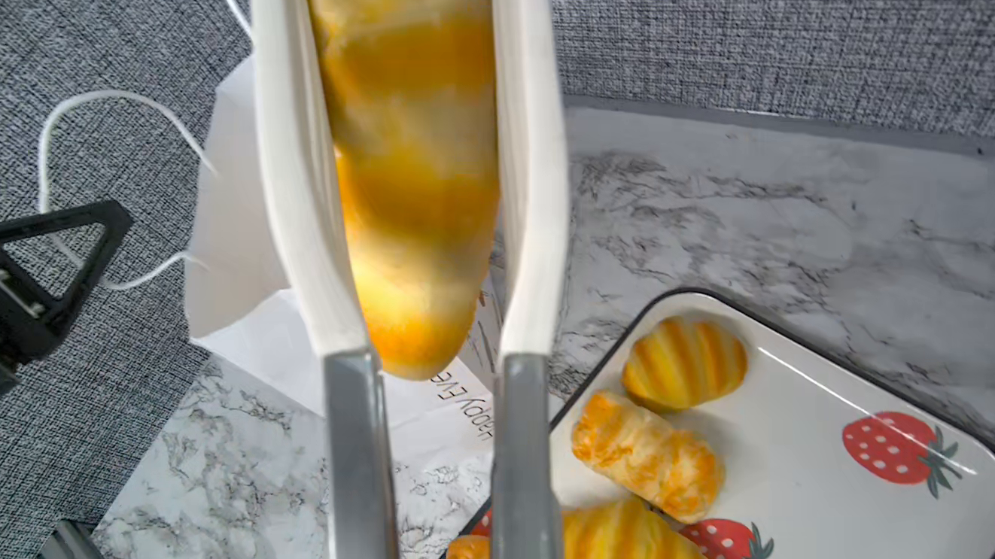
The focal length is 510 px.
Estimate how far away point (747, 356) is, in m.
0.414
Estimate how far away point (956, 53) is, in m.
0.405
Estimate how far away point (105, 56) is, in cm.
53.9
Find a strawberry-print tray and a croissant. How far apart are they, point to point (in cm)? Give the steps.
Strawberry-print tray: at (863, 527), depth ≈ 34.3 cm
Croissant: at (662, 462), depth ≈ 36.4 cm
Offset in the image plane ≈ 13.4 cm
Depth offset = 36.4 - 34.3 = 2.1 cm
Distance = √(offset in the image plane² + depth offset²) = √(13.4² + 2.1²) = 13.6 cm
